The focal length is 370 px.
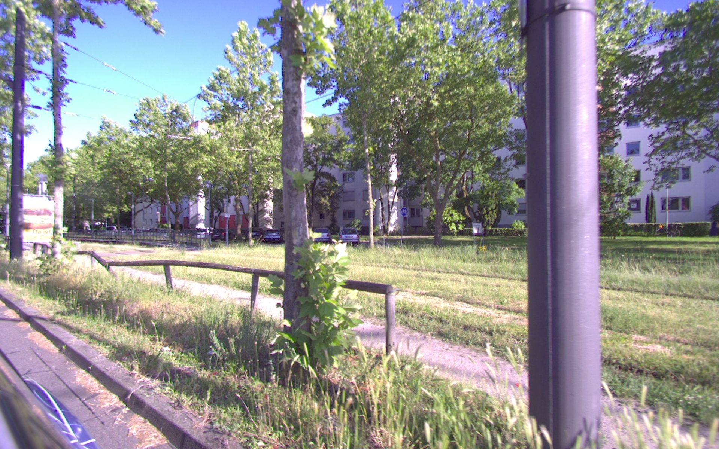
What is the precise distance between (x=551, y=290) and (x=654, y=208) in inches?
1331

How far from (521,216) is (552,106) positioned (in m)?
44.7

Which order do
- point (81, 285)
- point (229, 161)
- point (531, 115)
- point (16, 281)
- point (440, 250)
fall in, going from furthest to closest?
point (229, 161) → point (440, 250) → point (16, 281) → point (81, 285) → point (531, 115)

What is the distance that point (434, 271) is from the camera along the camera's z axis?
11.7 metres

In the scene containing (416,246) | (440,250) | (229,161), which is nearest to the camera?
(440,250)

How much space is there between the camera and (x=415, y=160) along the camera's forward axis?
3630 cm

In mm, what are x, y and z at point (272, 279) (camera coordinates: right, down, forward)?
(-2063, 1383, 9489)

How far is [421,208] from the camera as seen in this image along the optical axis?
50692 millimetres

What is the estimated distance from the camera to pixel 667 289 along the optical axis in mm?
7975

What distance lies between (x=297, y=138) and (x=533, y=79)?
1.94 meters

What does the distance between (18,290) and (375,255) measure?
10.2 m

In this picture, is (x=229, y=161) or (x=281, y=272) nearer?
(x=281, y=272)

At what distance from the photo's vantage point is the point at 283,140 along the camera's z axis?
3.26 metres

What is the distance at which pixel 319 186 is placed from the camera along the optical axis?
59653 mm

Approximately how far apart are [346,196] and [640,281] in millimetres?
48858

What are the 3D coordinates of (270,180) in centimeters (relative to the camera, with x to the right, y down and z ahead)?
(-937, -470, 4217)

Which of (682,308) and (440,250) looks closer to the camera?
(682,308)

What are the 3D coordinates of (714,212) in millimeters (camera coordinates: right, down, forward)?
(32321, -938, 33525)

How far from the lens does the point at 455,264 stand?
39.9 ft

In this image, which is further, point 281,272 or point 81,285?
point 281,272

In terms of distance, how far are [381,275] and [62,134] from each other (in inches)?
348

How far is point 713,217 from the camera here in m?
33.6

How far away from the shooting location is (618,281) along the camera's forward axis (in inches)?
350
